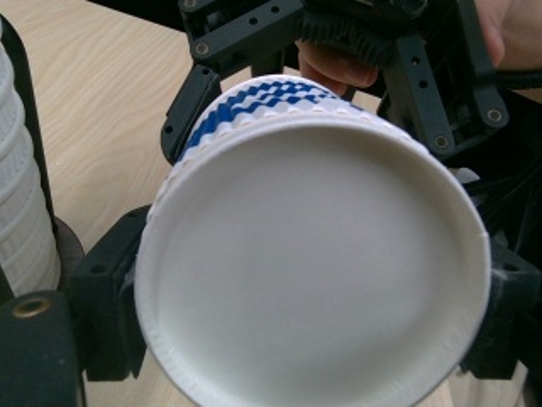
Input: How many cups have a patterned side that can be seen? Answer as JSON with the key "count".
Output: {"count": 1}
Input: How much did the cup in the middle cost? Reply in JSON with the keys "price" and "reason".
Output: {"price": null, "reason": "The photo can't show what the cup cost, so I can't tell."}
Input: Give an estimate of the distance between the paper cup at (315, 255) and the surface at (46, 99). Measure in millimetres.
Output: approx. 315 mm
Input: Quick one: depth of the paper cup at (315, 255)? Measure in millimetres.
Output: approx. 72 mm
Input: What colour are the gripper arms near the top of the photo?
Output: The gripper arms are black.
Input: Give me the range from the camera to the surface at (151, 197). Measure in millimetres.
Output: approx. 253 mm
Input: Of the surface at (46, 99) and the surface at (439, 363), which one is farther from the camera?
Output: the surface at (46, 99)
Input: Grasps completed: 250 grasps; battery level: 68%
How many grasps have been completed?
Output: 250 grasps
